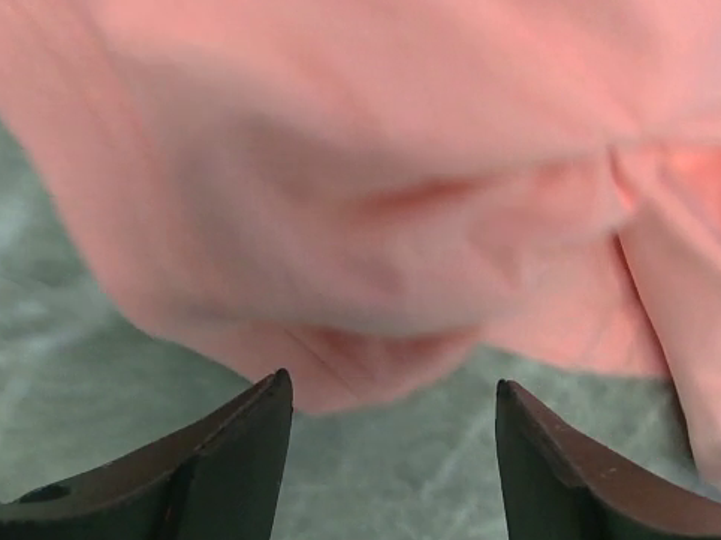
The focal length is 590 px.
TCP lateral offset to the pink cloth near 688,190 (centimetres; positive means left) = -11
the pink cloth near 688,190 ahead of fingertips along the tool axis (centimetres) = 9
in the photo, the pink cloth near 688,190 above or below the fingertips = above
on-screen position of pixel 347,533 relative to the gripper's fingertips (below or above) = below
